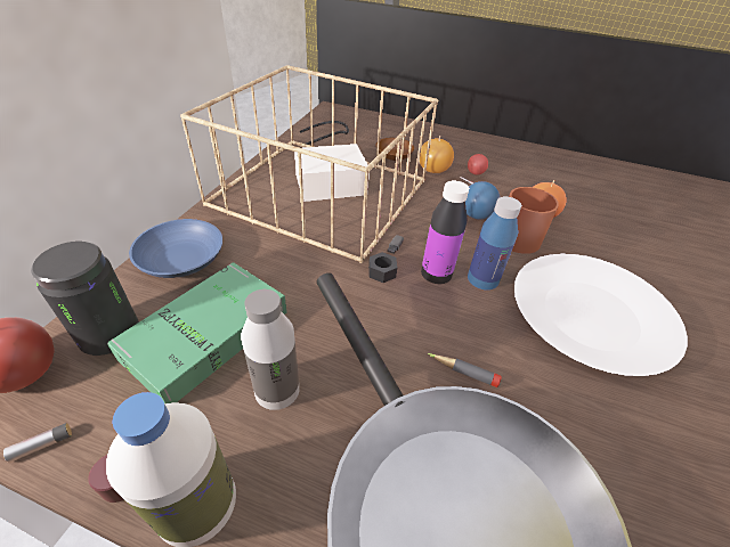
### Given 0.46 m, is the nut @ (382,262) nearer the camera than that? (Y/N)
N.

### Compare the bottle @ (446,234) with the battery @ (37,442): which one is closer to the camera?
The battery.

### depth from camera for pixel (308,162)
Approximately 0.716 m.

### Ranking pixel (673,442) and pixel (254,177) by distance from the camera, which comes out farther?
Pixel (254,177).

